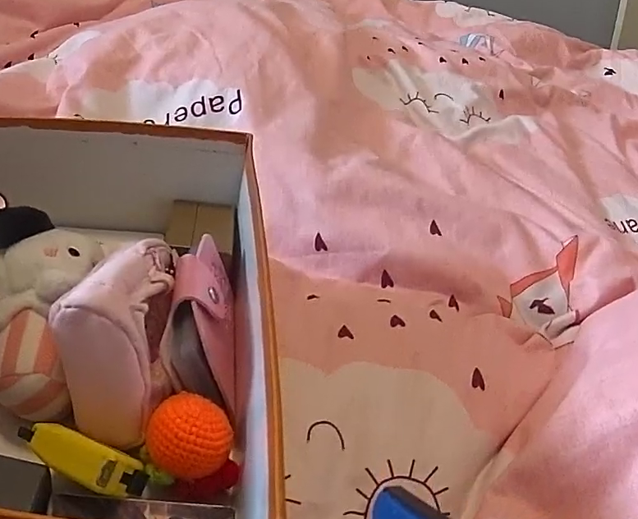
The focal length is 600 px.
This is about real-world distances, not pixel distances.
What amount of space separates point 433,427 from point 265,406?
0.530 feet

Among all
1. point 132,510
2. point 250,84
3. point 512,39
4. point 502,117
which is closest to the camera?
point 132,510

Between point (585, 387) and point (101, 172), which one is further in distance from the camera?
point (101, 172)

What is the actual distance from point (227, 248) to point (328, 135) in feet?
0.695

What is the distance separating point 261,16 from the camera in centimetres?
69.4

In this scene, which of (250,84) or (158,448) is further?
(250,84)

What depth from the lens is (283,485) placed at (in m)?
0.184

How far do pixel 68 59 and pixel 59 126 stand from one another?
0.960ft

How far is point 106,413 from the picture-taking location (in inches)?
11.02

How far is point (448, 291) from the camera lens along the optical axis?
47.1 centimetres

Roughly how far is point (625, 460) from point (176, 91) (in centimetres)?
49.8

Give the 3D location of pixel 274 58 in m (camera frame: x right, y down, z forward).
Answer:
(-0.039, -0.208, 0.614)

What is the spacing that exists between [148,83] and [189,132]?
22.7 centimetres

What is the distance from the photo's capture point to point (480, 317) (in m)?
0.443

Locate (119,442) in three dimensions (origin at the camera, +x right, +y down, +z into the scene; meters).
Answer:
(-0.098, 0.091, 0.285)

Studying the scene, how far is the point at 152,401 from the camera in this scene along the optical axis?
0.946ft

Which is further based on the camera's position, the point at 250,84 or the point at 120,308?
the point at 250,84

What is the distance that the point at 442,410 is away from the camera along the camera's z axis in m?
0.357

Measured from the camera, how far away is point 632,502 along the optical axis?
0.899ft

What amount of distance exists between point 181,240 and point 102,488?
0.585 ft

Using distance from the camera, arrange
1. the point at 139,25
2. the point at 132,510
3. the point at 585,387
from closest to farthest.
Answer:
the point at 132,510 → the point at 585,387 → the point at 139,25

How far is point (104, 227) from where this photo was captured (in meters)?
0.427

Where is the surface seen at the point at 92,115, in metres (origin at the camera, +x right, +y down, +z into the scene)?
(-0.215, -0.146, 0.564)
